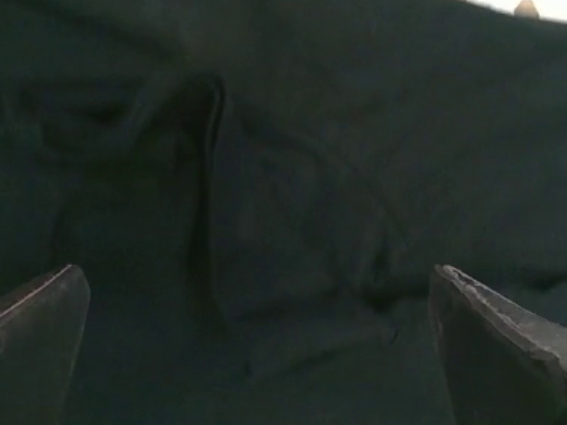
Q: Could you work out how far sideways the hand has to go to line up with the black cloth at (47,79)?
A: Measured sideways from the fingers, the position of the black cloth at (47,79) is 7.7 cm to the left.
